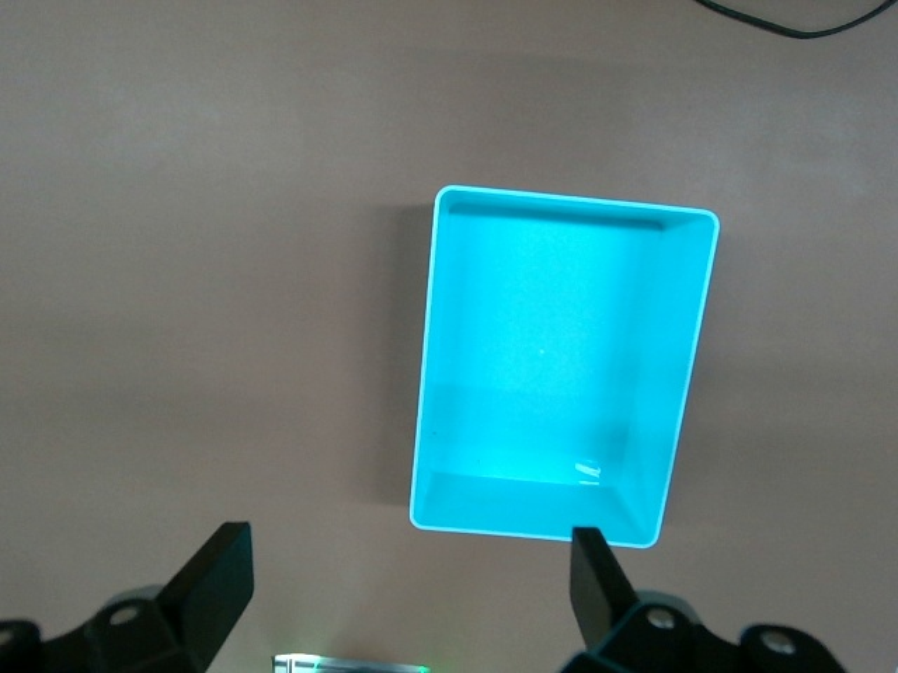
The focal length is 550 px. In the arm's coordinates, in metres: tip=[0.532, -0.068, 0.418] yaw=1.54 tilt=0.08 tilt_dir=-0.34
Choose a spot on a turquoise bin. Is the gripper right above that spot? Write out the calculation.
Turquoise bin: at (566, 300)
Where the gripper would land: (447, 322)
Offset right in the image ≈ 0.118 m
Offset up in the image ≈ 0.020 m
Image right, in the arm's axes = (cos(yaw), sin(yaw)) = (cos(1.54), sin(1.54)) = (0.031, 1.000)
Image up, in the arm's axes = (-sin(yaw), cos(yaw)) = (-1.000, 0.031)
Move = offset right × image right + offset up × image up = 0.118 × (0.031, 1.000) + 0.020 × (-1.000, 0.031) = (-0.016, 0.119) m
Goal = tip + move = (0.532, -0.068) + (-0.016, 0.119) = (0.516, 0.051) m
Distance to move = √((-0.016)² + 0.119²) = 0.120 m
Lined up (within 0.02 m)? 0.120 ≥ 0.02, so no
